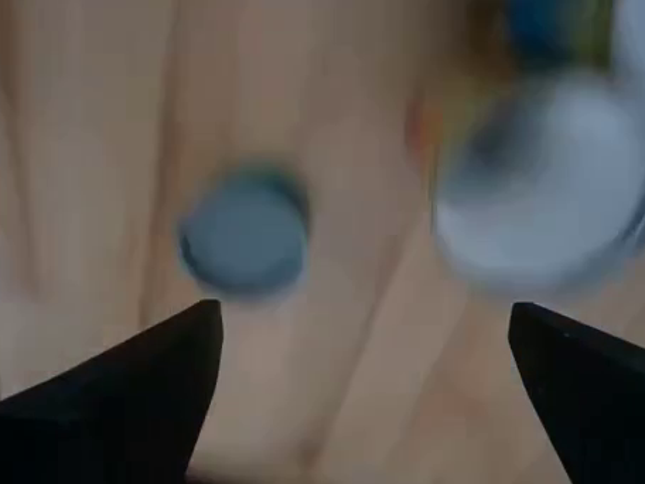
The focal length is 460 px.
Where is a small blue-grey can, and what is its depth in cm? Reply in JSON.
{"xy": [242, 231], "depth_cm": 21.7}
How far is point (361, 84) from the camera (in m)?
0.210
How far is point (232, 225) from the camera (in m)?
0.215
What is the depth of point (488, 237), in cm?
13.1
